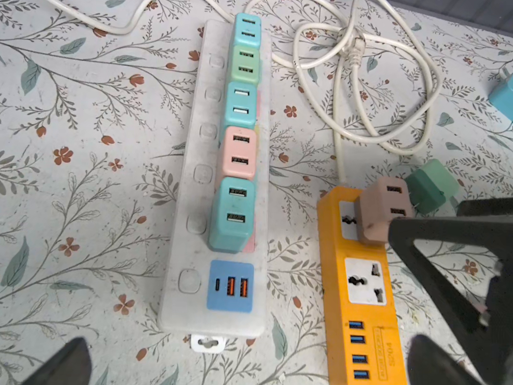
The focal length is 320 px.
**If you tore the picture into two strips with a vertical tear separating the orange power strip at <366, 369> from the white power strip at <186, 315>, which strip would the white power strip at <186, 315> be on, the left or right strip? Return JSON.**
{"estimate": "left"}

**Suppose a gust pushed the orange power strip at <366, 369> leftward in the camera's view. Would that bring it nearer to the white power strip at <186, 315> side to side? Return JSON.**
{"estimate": "yes"}

